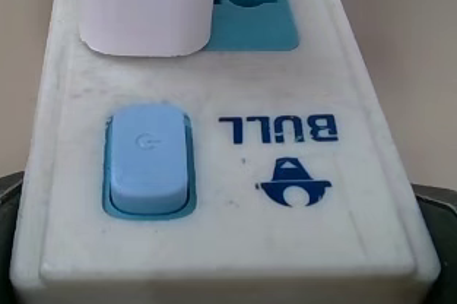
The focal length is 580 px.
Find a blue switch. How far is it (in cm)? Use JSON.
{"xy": [148, 142], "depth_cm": 7.9}
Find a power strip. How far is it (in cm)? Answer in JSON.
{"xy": [288, 237], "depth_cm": 7.4}
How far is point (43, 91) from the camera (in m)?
0.091
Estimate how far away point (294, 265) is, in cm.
7.1
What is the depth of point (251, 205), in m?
0.077
